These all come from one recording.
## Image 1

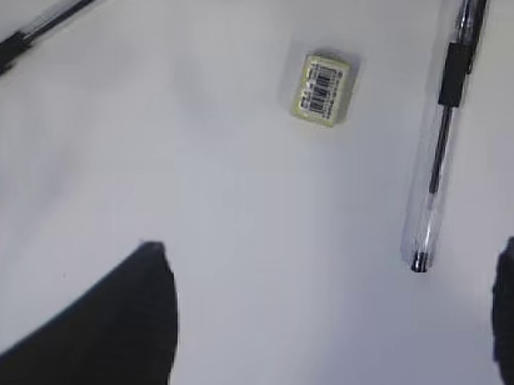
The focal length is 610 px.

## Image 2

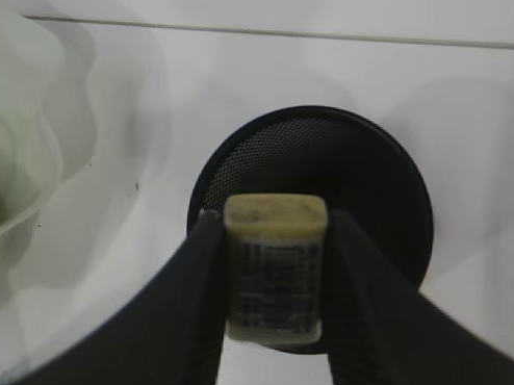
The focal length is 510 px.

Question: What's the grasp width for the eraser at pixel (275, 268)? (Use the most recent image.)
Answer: 19 millimeters

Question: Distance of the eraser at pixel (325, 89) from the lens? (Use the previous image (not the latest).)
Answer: I'd estimate 295 millimeters.

